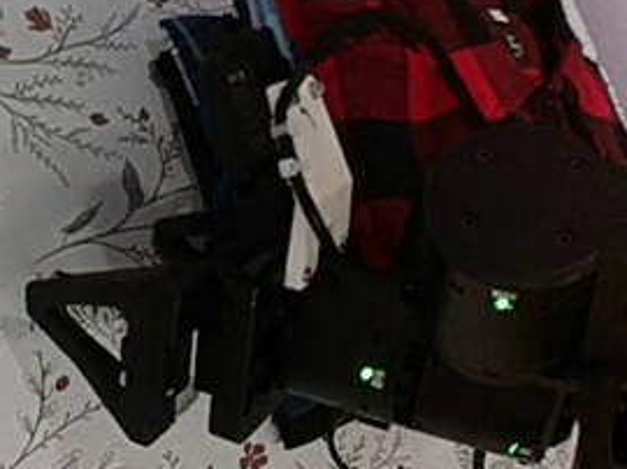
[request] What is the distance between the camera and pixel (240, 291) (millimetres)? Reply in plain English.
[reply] Close to 268 mm.
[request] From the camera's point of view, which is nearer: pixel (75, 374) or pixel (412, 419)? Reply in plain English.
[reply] Pixel (412, 419) sits closer.
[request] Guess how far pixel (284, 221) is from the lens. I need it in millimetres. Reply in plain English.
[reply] It's about 295 mm away.
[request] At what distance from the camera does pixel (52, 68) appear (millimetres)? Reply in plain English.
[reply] I'd estimate 388 mm.
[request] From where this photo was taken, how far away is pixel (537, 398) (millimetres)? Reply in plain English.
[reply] 258 mm from the camera.
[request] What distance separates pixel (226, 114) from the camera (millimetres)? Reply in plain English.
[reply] About 286 mm from the camera.
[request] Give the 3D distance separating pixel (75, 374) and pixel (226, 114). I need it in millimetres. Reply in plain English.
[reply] Looks like 145 mm.
